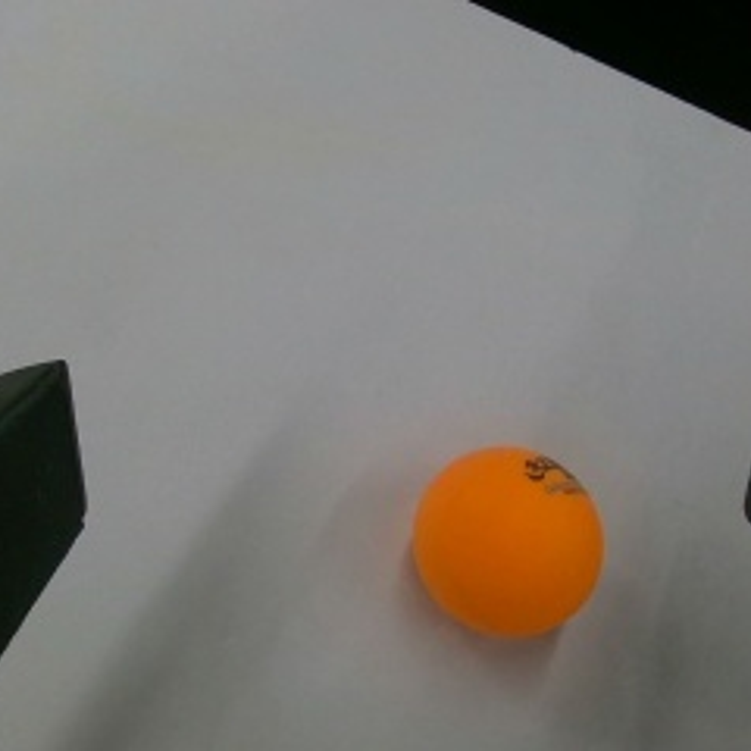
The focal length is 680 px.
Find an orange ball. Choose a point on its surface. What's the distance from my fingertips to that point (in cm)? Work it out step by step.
Where the fingertips would meet: pixel (401, 387), depth ≈ 11.2 cm
Orange ball: pixel (508, 530), depth ≈ 13.4 cm
Ahead = object depth − fingertip depth = 13.4 − 11.2 = 2.2 cm
Right of the fingertips ≈ 2.3 cm
Down from the fingertips ≈ 2.8 cm
Straight-line distance = √(ahead² + right² + down²) = √(2.2² + 2.3² + 2.8²) = 4.2 cm
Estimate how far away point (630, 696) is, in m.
0.156
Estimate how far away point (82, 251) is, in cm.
18.9
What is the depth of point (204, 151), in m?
0.215
